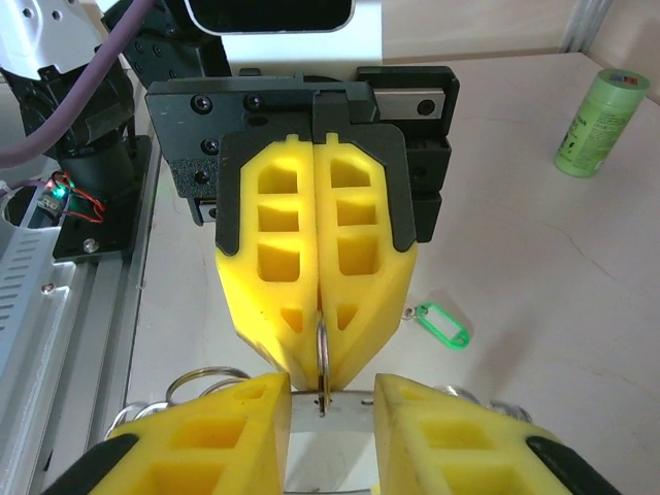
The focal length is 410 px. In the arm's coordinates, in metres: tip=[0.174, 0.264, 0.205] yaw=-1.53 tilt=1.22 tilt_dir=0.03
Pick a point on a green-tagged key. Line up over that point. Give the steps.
Green-tagged key: pixel (441, 323)
Going straight down, the gripper lands at: (333, 392)
Error right in the picture ≈ 0.096 m
Error up in the picture ≈ 0.142 m
Picture right, in the arm's axes = (cos(yaw), sin(yaw)) = (cos(-1.53), sin(-1.53)) = (0.041, -0.999)
Picture up, in the arm's axes = (-sin(yaw), cos(yaw)) = (0.999, 0.041)
Move = error right · picture right + error up · picture up = 0.096 · (0.041, -0.999) + 0.142 · (0.999, 0.041) = (0.146, -0.090) m
Target = tip + move = (0.174, 0.264) + (0.146, -0.090) = (0.320, 0.174) m
Length of the move = √(0.146² + (-0.090)²) = 0.172 m
Lined up already (within 0.02 m)? 0.172 ≥ 0.02, so no
